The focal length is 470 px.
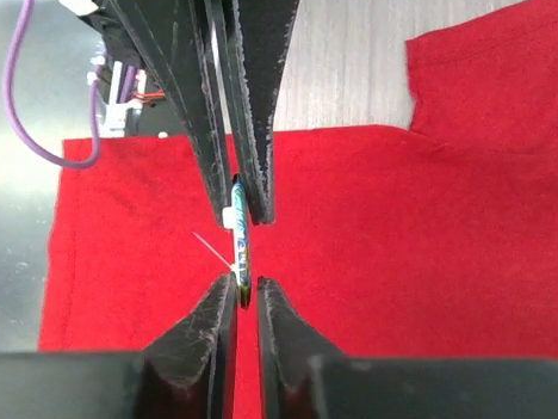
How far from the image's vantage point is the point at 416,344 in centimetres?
39.2

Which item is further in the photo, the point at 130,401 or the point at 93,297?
the point at 93,297

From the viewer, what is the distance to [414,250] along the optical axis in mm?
410

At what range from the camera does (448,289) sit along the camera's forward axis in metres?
0.396

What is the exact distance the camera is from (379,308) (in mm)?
405

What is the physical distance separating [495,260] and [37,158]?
490 millimetres

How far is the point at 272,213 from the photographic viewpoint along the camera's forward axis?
0.152 metres

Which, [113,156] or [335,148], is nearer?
[335,148]

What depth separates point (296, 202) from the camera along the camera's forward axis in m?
0.444

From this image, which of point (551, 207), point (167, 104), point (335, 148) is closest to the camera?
point (551, 207)

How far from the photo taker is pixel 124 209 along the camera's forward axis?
0.483 metres

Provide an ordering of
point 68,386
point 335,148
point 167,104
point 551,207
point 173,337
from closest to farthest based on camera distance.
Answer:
point 68,386 < point 173,337 < point 551,207 < point 335,148 < point 167,104

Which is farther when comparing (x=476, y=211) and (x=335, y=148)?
(x=335, y=148)

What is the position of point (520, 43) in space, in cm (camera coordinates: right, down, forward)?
(21.3, -14.6, 42.7)

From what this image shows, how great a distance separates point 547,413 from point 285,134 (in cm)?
43.8

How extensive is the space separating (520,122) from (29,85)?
1.764 feet

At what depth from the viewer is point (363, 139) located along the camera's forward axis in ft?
1.441

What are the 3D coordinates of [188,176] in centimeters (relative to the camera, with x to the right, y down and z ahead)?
(-9.2, -3.4, 47.6)

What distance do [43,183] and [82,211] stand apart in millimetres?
70

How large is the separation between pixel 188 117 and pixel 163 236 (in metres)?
0.364

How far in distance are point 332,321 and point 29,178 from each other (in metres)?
0.380

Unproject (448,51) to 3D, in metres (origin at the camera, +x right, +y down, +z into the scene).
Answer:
(0.155, -0.144, 0.440)

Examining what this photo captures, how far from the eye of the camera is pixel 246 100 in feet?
0.391
